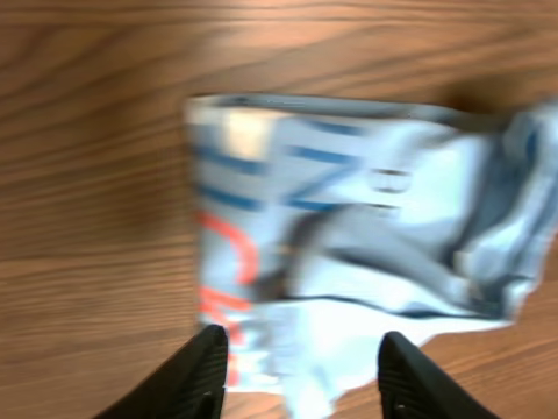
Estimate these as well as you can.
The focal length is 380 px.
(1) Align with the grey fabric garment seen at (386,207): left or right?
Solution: Right
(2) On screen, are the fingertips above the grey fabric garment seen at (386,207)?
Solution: No
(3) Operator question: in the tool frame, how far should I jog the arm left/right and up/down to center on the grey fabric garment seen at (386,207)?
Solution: Right by 48 millimeters, down by 24 millimeters
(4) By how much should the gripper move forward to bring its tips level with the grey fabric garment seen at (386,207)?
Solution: Around 129 millimeters
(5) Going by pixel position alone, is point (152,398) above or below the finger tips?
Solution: Below
